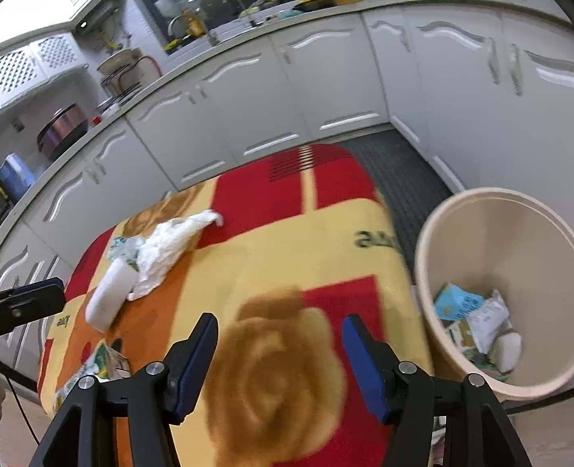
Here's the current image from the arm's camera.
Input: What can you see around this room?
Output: I can see a patterned table covering, a crumpled white tissue, a white rounded object, some packets, a round bin with litter in it, white cupboards and a counter with kitchenware.
Input: Tell me the distance from the camera to the tissue at 169,243. Answer in centimeters.
Output: 23.8 cm
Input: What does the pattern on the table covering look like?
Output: It has big patches of red, yellow and brown with darker printed shapes on them.
Input: Can you estimate how far the trash bin at 477,227 is from the blanket at 283,251? Answer in centimeters.
Output: 29.3 cm
Input: Which of these two is further from the camera: the blanket at 283,251, the blue packet at 457,299?
Output: the blue packet
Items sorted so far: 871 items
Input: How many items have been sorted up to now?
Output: So far, 871 items have been sorted.
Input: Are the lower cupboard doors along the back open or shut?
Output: They are shut.
